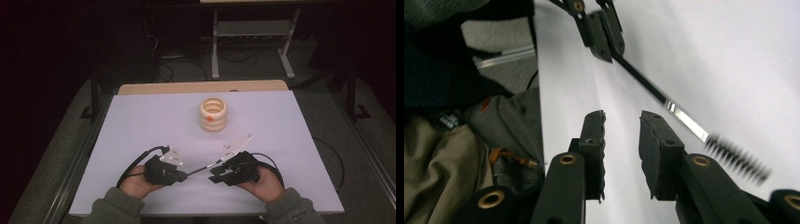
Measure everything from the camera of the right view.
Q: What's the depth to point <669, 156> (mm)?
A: 72 millimetres
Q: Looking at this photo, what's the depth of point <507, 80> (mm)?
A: 1168 millimetres
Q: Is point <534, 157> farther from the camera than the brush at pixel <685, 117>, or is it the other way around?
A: point <534, 157>
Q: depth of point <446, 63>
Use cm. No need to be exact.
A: 35 centimetres
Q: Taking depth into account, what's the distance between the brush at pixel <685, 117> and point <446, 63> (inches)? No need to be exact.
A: 15 inches
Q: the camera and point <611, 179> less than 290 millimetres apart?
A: yes
